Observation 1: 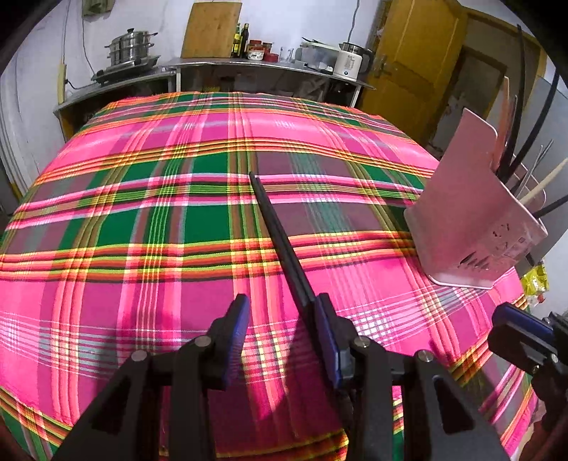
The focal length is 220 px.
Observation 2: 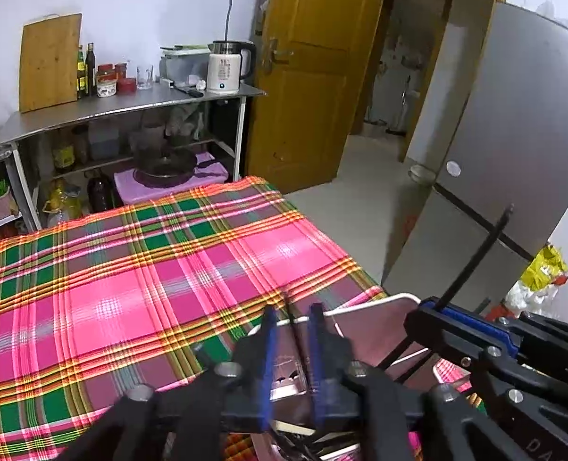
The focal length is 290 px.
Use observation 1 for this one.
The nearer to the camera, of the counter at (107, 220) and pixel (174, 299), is pixel (174, 299).
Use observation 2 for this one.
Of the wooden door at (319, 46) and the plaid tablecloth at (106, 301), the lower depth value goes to the plaid tablecloth.
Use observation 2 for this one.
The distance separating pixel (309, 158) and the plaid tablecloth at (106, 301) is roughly 1690 mm.
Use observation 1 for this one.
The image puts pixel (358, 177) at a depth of 232 mm.
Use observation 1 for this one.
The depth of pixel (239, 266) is 140 mm.
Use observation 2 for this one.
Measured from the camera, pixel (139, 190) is 1167 mm away.
